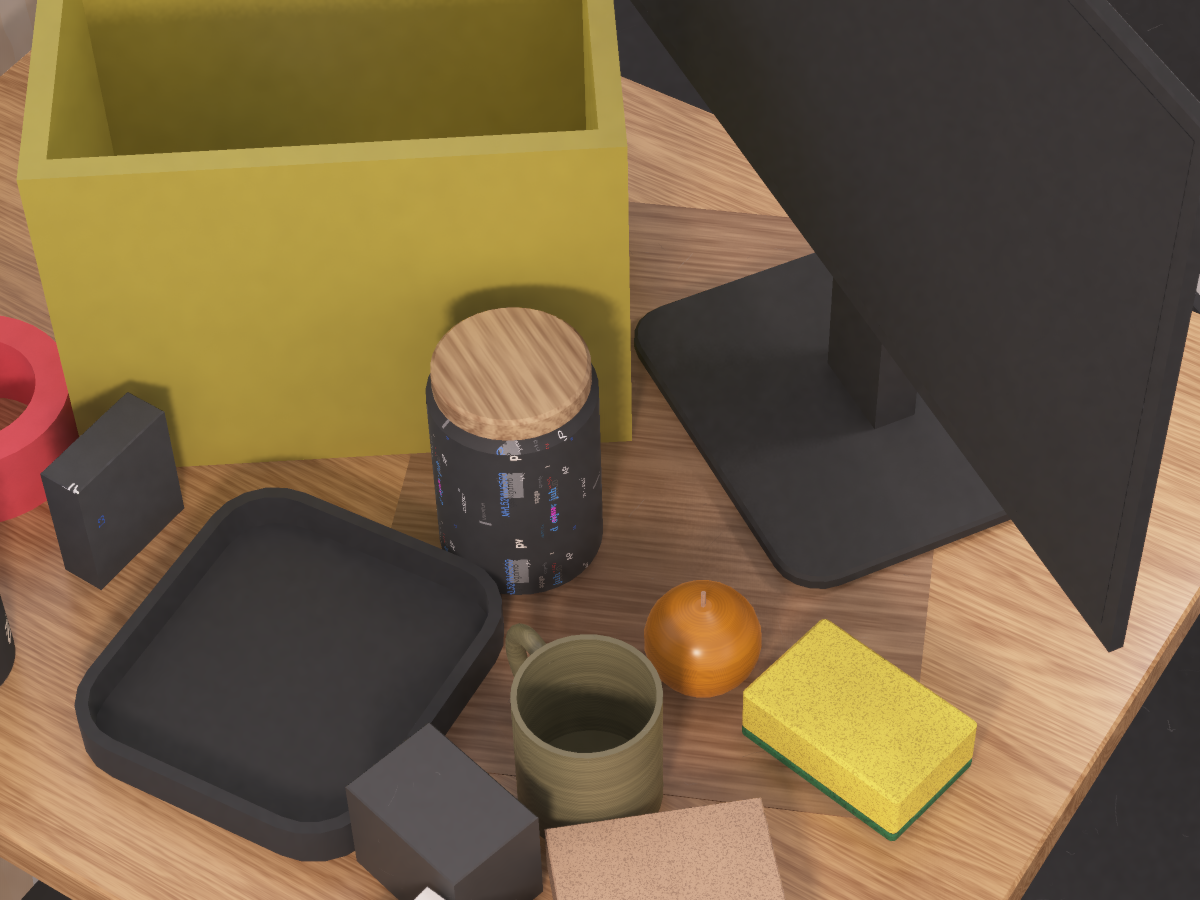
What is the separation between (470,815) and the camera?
129.0 centimetres

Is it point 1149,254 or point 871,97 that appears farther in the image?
point 871,97

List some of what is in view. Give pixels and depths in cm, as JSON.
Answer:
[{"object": "tray", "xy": [287, 667], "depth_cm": 142.6}, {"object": "box", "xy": [443, 825], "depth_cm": 128.7}]

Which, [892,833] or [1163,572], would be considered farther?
[1163,572]

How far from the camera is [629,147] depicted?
1685mm

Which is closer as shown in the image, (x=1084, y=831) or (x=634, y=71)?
(x=1084, y=831)

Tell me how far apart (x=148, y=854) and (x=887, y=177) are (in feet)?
1.61

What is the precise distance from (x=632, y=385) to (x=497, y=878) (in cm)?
35.8

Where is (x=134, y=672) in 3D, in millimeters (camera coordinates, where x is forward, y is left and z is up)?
(1426, 240, -115)

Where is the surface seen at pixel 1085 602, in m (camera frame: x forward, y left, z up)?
(1.309, -0.230, -0.072)

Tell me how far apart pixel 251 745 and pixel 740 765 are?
0.25 meters

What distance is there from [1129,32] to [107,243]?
1.793ft

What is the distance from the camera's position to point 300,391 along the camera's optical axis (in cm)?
148.1

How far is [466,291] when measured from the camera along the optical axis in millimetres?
1431

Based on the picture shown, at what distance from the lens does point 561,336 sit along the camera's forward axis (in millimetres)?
1391

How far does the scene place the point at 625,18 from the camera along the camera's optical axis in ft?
10.09

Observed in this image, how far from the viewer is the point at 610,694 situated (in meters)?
1.37

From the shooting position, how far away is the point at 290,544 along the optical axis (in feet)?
4.86
